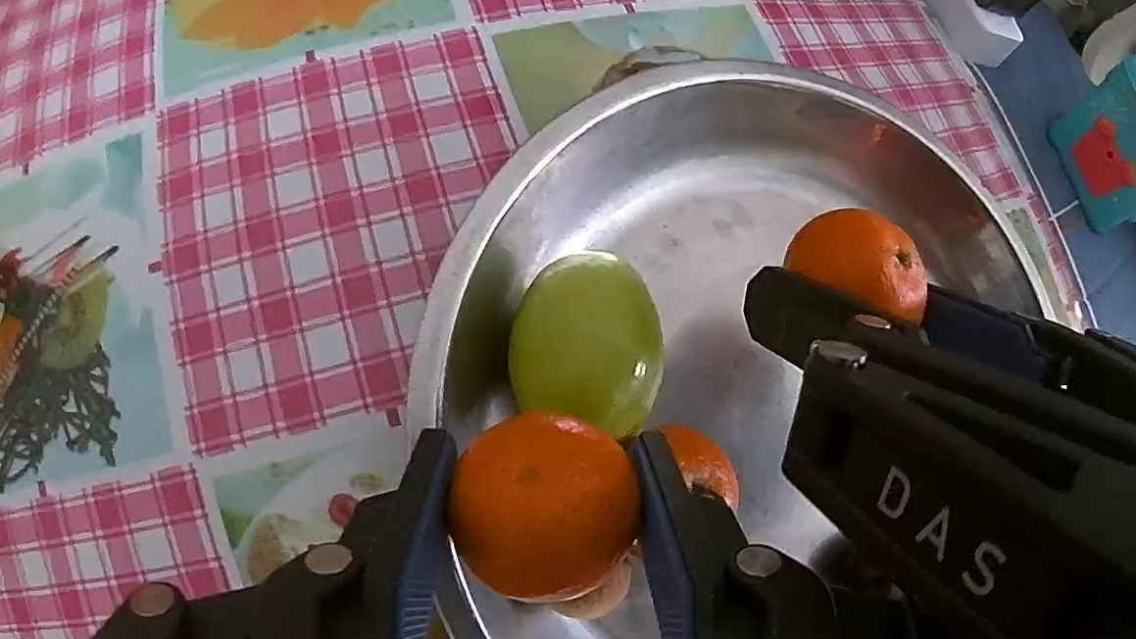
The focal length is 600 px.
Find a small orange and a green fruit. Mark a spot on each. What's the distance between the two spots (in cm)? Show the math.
Small orange: at (544, 494), depth ≈ 9.5 cm
Green fruit: at (587, 330), depth ≈ 14.1 cm
Offset across the image ≈ 2.6 cm
Depth offset = 14.1 − 9.5 = 4.6 cm
Total distance = √(offset across the image² + depth offset²) = √(2.6² + 4.6²) = 5.3 cm
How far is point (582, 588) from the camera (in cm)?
9.9
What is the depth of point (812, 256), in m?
0.132
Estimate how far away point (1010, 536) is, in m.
0.040
